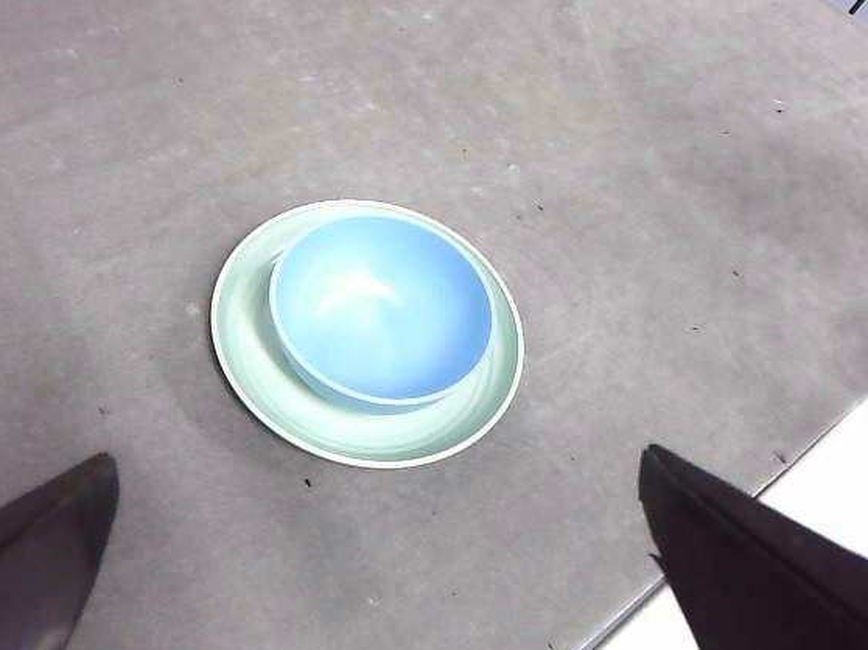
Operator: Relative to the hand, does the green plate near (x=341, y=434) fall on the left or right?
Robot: From what I can see, left.
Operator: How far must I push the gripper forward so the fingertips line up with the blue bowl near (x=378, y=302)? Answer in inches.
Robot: 13.3 inches forward.
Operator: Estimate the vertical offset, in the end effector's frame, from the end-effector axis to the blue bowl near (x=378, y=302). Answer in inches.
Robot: The TCP, moving up or down in gripper coordinates to center on the blue bowl near (x=378, y=302), needs to go 3.8 inches down.
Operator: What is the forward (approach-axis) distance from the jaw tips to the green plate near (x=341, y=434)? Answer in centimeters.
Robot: About 25.9 centimeters.
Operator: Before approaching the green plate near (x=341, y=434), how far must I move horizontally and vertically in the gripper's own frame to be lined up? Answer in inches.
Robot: The gripper should go 1.0 inches left and 5.9 inches down.
